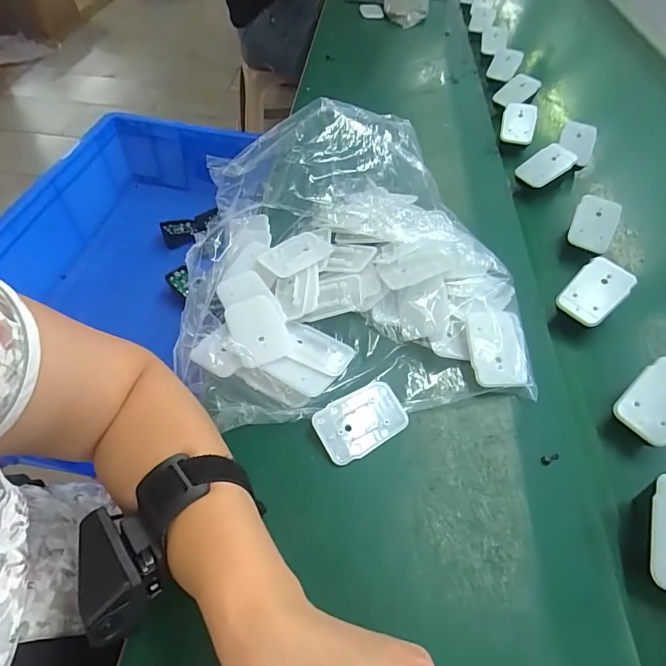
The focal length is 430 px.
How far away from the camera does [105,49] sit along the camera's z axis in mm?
1844

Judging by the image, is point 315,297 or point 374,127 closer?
point 315,297

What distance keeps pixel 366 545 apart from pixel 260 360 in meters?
0.156

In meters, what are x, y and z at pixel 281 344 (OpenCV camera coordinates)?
(-0.043, 0.010, 0.362)

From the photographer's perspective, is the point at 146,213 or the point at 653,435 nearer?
the point at 653,435

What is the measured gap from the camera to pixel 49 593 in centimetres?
29.6

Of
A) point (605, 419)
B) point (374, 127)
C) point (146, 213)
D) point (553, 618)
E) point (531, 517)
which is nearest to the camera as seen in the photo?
point (553, 618)

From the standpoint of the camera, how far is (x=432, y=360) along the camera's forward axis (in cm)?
37.3

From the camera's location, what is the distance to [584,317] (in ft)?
1.276

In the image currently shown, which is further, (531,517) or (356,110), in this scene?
(356,110)

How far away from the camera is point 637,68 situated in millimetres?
1378

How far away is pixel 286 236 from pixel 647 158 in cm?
179.4

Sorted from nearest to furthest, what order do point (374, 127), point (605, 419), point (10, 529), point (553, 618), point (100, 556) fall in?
point (10, 529), point (100, 556), point (553, 618), point (605, 419), point (374, 127)

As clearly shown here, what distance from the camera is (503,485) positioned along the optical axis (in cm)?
31.1

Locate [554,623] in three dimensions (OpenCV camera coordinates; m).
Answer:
(0.134, 0.176, 0.262)

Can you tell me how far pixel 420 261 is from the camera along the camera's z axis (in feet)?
1.301

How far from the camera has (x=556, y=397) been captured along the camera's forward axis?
0.360 m

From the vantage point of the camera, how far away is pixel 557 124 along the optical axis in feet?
2.080

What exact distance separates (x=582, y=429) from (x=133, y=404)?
33.7cm

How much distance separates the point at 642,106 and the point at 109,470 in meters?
1.904

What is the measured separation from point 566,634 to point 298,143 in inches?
16.78

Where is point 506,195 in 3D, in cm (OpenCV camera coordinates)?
(21.2, -16.7, 52.6)

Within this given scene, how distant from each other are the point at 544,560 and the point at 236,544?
20.3cm
